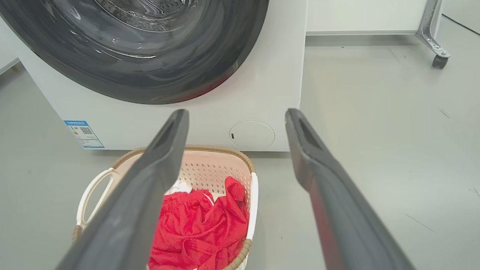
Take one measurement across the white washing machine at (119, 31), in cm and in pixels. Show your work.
True size ≈ 53.2 cm
Opposite edges: (13, 31), (304, 31)
Size in pixels = 304 - 13 = 291 px
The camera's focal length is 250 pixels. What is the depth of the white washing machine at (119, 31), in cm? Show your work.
Depth = focal length · true size / size in pixels = 250 · 53.2 / 291 = 45.7 cm
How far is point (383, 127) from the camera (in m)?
0.709
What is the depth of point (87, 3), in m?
0.460
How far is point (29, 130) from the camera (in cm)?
88.3
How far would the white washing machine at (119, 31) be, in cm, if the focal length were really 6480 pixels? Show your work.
Depth = focal length · true size / size in pixels = 6480 · 53.2 / 291 = 1184.7 cm
